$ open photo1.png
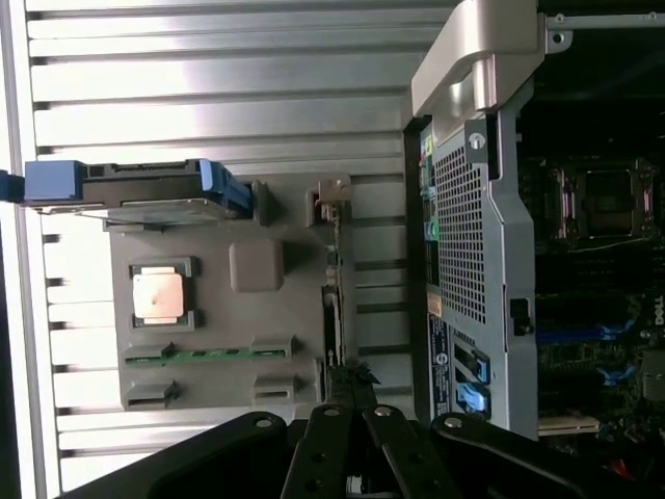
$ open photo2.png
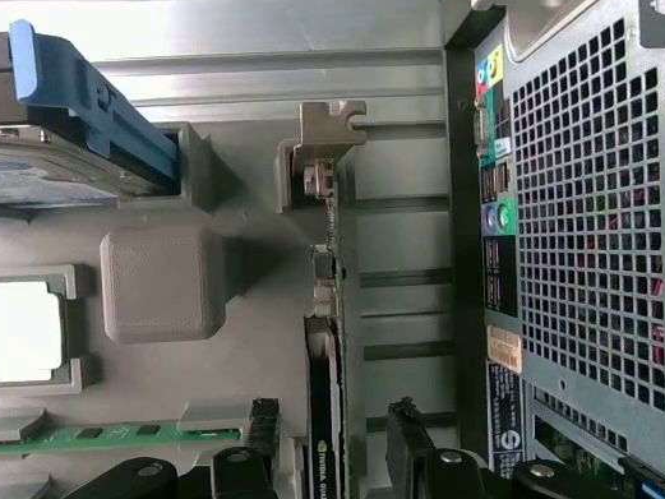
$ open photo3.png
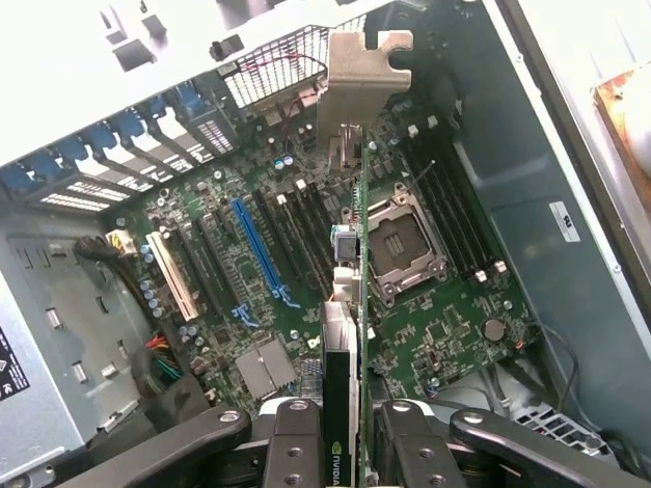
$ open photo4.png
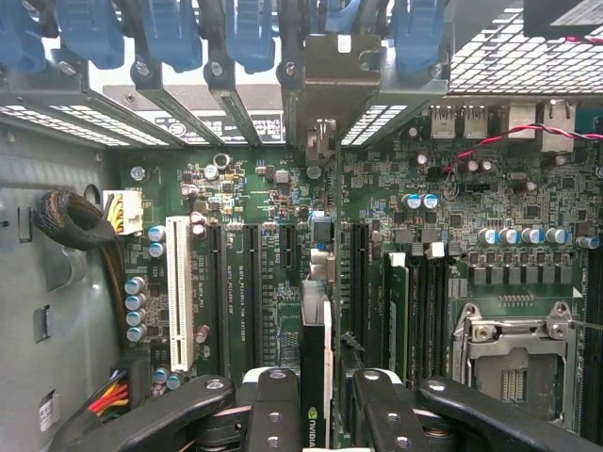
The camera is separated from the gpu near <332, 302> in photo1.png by 29.9 cm.
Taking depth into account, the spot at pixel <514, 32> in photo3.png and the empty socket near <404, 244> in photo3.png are 19.4 cm apart.
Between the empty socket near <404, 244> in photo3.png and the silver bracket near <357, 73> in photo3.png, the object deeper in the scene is the empty socket.
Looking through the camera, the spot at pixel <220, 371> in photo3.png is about 37.8 cm away.
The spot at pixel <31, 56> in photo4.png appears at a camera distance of 9.4 cm.
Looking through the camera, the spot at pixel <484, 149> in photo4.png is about 20.9 cm away.
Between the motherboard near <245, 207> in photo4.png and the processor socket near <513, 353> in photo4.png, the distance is 18.2 cm.
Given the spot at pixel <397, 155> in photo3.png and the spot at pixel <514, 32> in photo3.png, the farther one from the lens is the spot at pixel <397, 155> in photo3.png.
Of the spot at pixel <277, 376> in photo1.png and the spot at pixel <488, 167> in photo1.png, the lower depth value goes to the spot at pixel <488, 167> in photo1.png.
